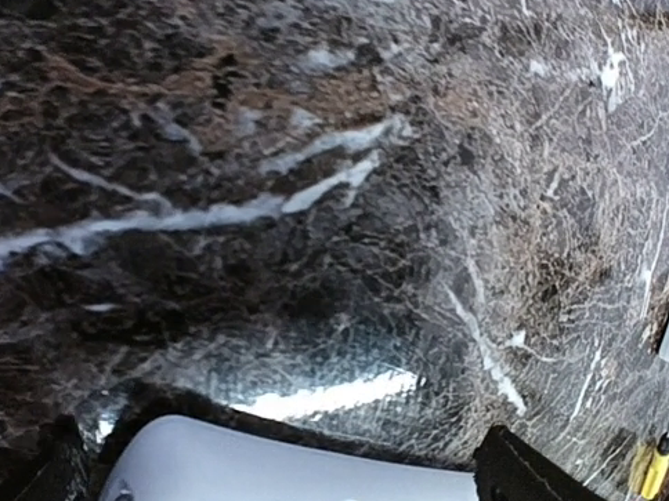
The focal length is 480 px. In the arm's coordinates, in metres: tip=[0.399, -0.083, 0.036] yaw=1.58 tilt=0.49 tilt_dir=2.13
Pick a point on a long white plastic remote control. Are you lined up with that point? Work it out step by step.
Long white plastic remote control: at (194, 480)
Going straight down, the gripper lands at: (254, 424)
Gap right in the image ≈ -0.018 m
Gap up in the image ≈ -0.004 m
Image right, in the arm's axes = (cos(yaw), sin(yaw)) = (cos(1.58), sin(1.58)) = (-0.009, 1.000)
Image up, in the arm's axes = (-sin(yaw), cos(yaw)) = (-1.000, -0.009)
Move = gap right × image right + gap up × image up = -0.018 × (-0.009, 1.000) + (-0.004) × (-1.000, -0.009) = (0.004, -0.018) m
Target = tip + move = (0.399, -0.083) + (0.004, -0.018) = (0.403, -0.101) m
Distance to move = √(0.004² + (-0.018)²) = 0.018 m
Lined up (within 0.02 m)? 0.018 < 0.02, so yes
